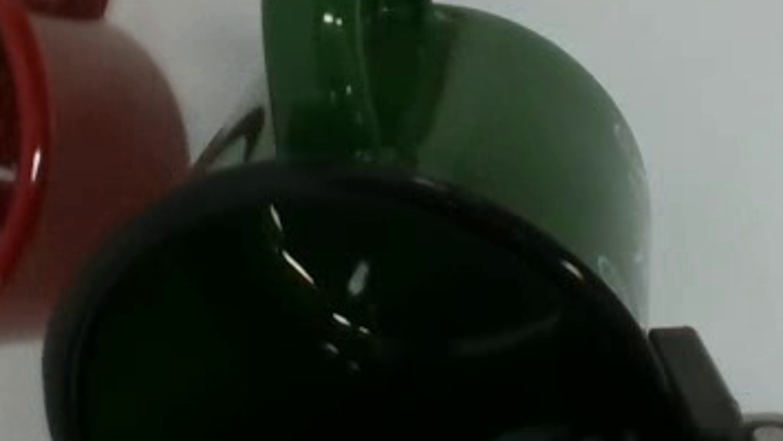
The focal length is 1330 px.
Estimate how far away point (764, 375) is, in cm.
30.2
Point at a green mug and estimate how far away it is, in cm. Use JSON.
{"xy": [389, 278], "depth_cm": 23.2}
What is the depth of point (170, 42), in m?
0.329
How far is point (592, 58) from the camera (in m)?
0.310
